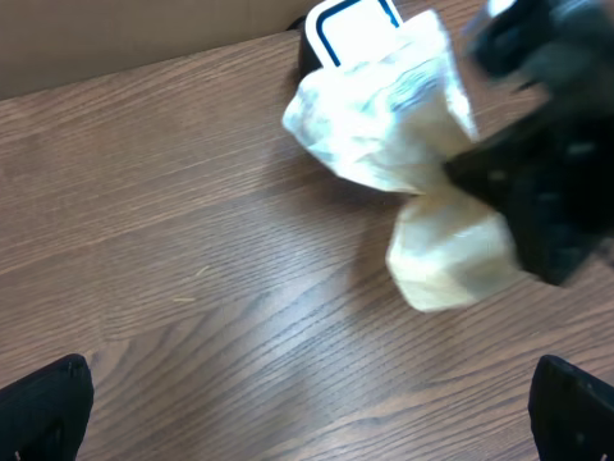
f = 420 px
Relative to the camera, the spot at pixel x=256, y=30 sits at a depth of 0.43 metres.
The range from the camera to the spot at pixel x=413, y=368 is 0.36 metres.
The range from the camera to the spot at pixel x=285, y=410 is 0.34 metres.
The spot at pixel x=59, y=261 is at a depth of 0.35 metres.
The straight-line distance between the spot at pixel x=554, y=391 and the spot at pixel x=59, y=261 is 0.38 metres.
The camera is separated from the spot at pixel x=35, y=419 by 0.07 metres.
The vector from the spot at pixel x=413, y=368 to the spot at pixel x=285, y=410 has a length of 0.11 metres.
